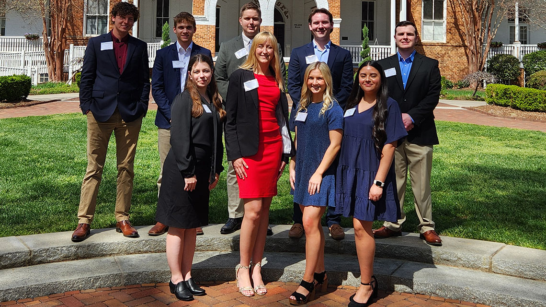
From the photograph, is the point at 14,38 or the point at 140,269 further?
the point at 14,38

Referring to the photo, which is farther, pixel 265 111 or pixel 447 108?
pixel 447 108

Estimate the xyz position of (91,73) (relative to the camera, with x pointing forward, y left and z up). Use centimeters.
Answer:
(514, 171, 76)

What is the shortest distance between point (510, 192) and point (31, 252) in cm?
581

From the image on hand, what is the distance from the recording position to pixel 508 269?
466cm

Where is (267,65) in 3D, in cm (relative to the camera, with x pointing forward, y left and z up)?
(442, 4, 71)

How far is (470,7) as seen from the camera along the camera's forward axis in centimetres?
2430

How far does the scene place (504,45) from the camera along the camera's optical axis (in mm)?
25703

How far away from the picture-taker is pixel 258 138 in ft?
14.1

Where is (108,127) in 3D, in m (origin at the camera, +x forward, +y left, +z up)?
(5.17, 1.55, 0.25)

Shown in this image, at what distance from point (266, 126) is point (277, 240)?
1363 millimetres

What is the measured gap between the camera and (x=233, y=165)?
14.3 feet

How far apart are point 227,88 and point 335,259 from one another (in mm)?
1860

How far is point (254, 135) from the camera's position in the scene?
169 inches

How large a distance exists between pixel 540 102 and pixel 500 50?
10.7 meters

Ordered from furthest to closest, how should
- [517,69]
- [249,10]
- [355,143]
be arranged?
1. [517,69]
2. [249,10]
3. [355,143]

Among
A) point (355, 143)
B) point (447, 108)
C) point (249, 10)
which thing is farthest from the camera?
point (447, 108)

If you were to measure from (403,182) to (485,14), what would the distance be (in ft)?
72.7

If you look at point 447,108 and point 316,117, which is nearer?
point 316,117

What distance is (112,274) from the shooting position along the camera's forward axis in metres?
4.51

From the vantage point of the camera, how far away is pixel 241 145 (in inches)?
170

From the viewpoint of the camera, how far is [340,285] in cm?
473

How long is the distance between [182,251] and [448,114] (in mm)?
12977
